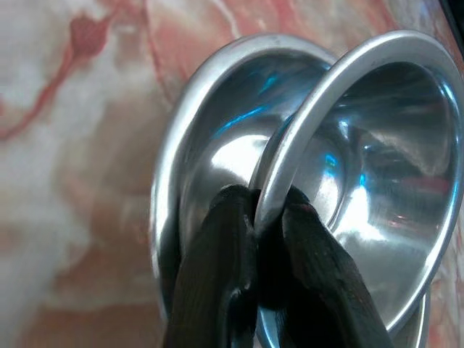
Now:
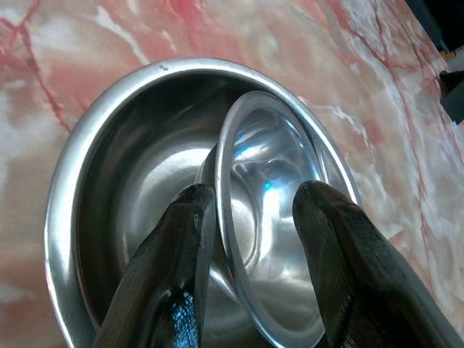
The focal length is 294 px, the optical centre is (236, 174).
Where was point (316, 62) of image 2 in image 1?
hidden
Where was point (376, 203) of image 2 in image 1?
hidden
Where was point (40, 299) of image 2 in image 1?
[109, 249]
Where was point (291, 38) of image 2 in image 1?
hidden
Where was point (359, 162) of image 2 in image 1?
hidden
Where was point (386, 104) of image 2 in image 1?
hidden
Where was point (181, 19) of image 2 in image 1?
[277, 13]
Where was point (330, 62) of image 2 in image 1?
hidden
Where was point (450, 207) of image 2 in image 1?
out of view
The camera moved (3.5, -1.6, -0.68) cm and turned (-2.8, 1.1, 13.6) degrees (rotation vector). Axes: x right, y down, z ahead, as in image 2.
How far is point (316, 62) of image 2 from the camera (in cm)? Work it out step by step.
Match in image 1: hidden, so can't triangulate
Depth ≈ 30.3 cm
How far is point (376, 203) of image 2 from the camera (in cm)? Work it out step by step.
Match in image 1: hidden, so can't triangulate
Depth ≈ 28.5 cm
